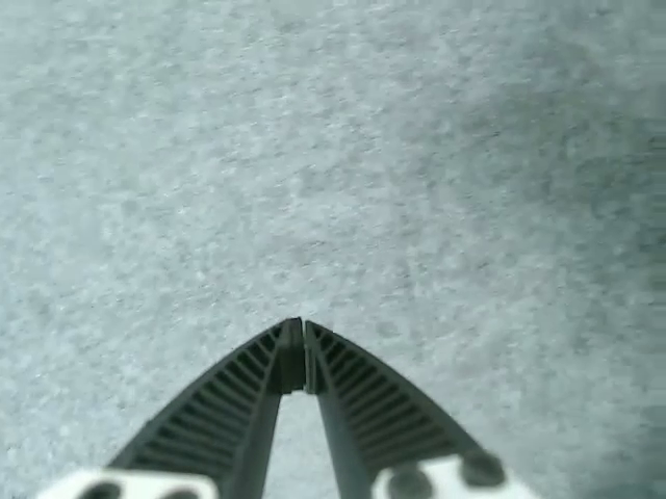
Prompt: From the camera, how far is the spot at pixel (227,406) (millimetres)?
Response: 96 mm, roughly.

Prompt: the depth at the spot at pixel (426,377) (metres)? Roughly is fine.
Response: It's roughly 0.26 m from the lens.

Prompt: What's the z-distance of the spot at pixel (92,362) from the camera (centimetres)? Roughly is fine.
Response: Maybe 32 cm.

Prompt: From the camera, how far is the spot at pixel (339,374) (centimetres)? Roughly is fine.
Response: Roughly 11 cm.

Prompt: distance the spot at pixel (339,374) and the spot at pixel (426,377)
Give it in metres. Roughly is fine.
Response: About 0.17 m.

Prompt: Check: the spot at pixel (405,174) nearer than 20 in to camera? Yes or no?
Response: yes

